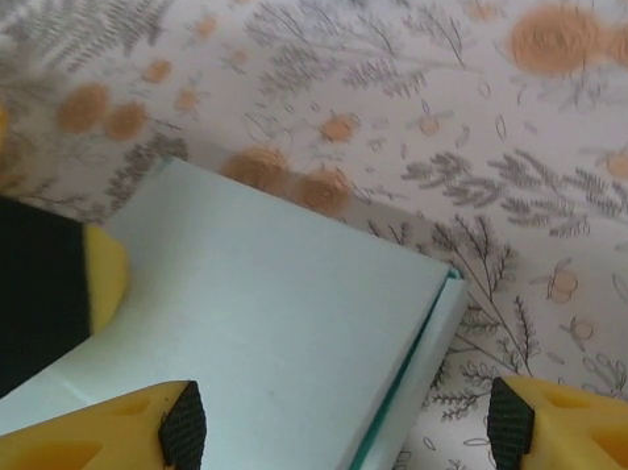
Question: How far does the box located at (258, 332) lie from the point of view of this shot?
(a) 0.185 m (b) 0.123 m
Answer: a

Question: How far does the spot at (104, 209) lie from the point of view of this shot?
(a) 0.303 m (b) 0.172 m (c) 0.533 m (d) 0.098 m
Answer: a

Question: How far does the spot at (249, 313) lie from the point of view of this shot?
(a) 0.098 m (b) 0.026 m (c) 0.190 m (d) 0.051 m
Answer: c

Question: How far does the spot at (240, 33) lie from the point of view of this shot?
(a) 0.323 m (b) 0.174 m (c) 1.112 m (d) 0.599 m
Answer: a

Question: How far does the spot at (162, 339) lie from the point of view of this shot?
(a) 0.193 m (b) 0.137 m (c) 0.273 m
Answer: a

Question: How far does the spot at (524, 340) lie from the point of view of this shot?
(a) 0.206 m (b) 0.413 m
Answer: a

